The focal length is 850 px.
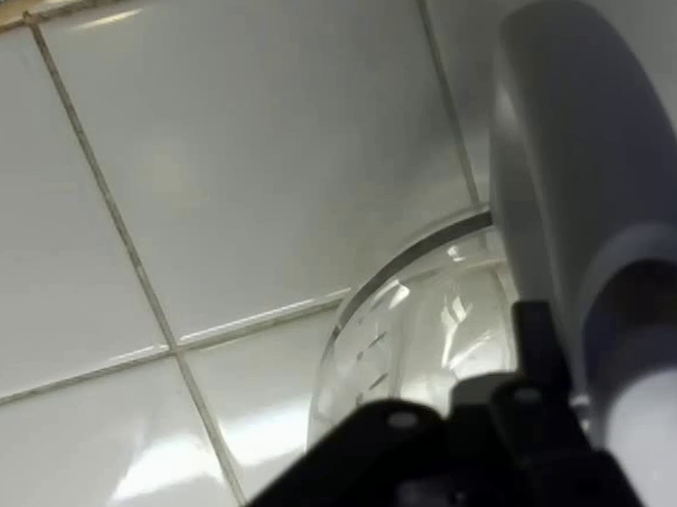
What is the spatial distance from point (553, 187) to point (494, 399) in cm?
5.1

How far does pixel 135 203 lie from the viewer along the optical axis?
0.283 metres

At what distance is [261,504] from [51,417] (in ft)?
0.734

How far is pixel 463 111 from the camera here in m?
0.268

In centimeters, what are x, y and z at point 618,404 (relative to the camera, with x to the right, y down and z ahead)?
(4.3, 2.3, 12.7)

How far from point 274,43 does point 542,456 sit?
0.188 metres

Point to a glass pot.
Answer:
[417,327]

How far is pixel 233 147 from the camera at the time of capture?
27.5 centimetres

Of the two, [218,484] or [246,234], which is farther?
[218,484]

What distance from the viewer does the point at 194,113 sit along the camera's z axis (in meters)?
0.272

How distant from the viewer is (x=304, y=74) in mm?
266

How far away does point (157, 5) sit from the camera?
26.1 cm

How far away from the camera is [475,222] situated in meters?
0.279

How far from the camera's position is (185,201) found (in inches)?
11.09

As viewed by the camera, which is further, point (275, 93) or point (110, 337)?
point (110, 337)

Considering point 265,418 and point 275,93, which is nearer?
point 275,93

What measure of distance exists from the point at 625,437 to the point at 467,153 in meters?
0.157

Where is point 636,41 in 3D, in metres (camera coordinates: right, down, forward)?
(0.094, -0.068, 0.259)
